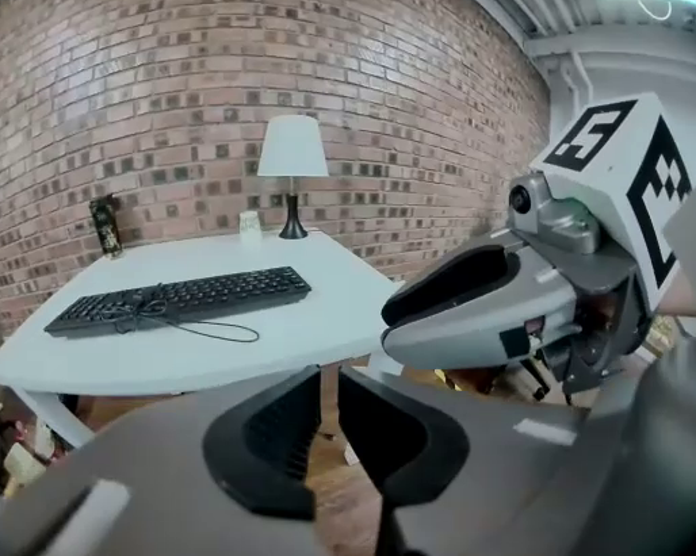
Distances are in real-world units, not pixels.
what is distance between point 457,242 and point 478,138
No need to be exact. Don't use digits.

sixty-seven centimetres

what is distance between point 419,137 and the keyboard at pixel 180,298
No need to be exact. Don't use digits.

one hundred eight centimetres

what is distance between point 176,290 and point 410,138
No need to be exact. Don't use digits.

one hundred three centimetres

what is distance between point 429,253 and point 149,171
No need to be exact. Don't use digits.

one hundred thirty-six centimetres

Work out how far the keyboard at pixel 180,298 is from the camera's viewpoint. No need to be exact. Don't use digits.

twenty-five centimetres

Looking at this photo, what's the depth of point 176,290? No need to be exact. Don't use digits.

twenty-seven centimetres

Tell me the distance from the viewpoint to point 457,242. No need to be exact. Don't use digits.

one hundred twenty-six centimetres

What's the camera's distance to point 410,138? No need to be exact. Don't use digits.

eighty-one centimetres

